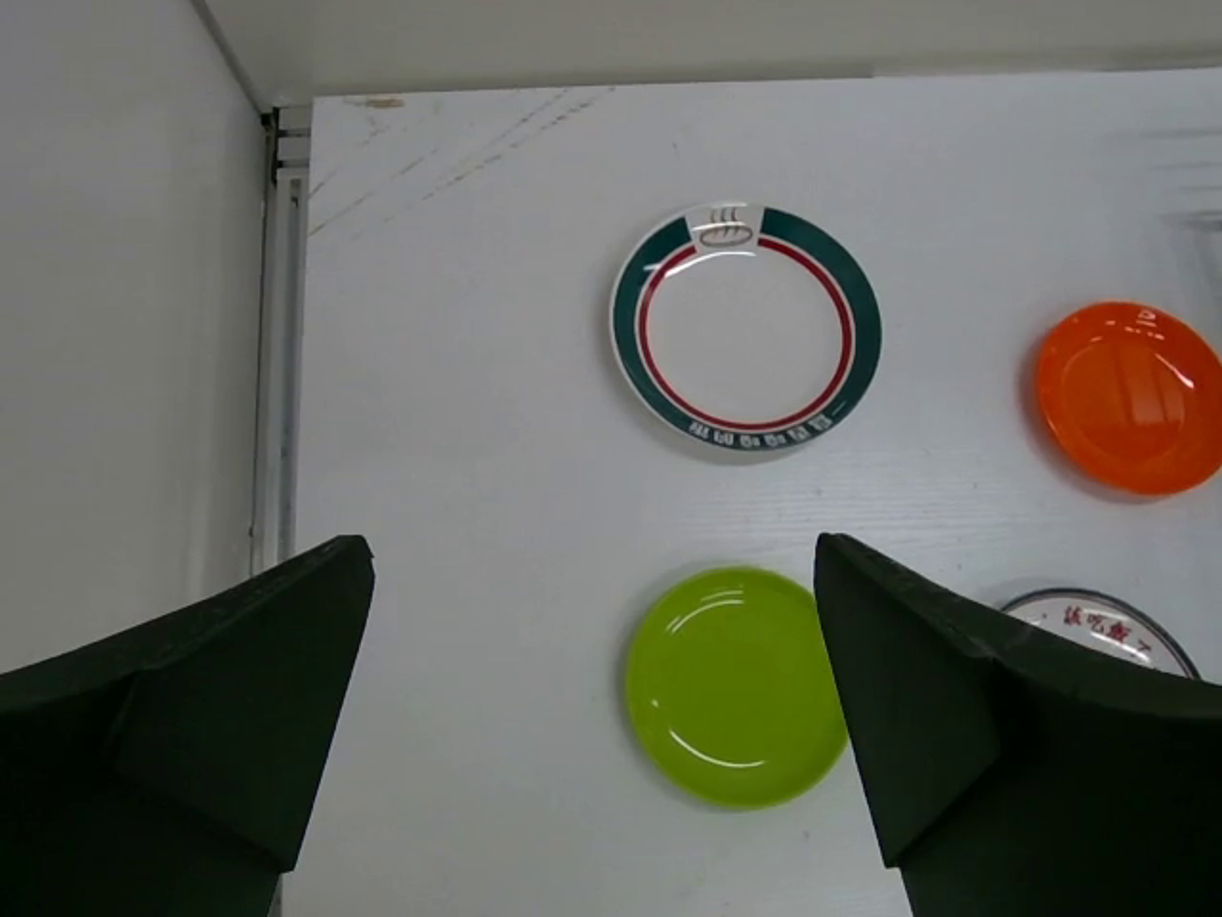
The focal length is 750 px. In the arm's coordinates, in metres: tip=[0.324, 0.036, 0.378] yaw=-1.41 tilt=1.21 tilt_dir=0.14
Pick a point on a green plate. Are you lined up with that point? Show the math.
Green plate: at (736, 715)
Spot straight below the gripper: (588, 665)
Error right in the picture ~ 0.096 m
Error up in the picture ~ -0.033 m
Picture right, in the arm's axes = (cos(yaw), sin(yaw)) = (cos(-1.41), sin(-1.41)) = (0.160, -0.987)
Picture up, in the arm's axes = (-sin(yaw), cos(yaw)) = (0.987, 0.160)
Move = error right * picture right + error up * picture up = 0.096 * (0.160, -0.987) + (-0.033) * (0.987, 0.160) = (-0.017, -0.100) m
New position = tip + move = (0.324, 0.036) + (-0.017, -0.100) = (0.307, -0.064) m
Distance to move = sqrt((-0.017)**2 + (-0.100)**2) = 0.101 m
Lined up (within 0.02 m)? 0.101 >= 0.02, so no
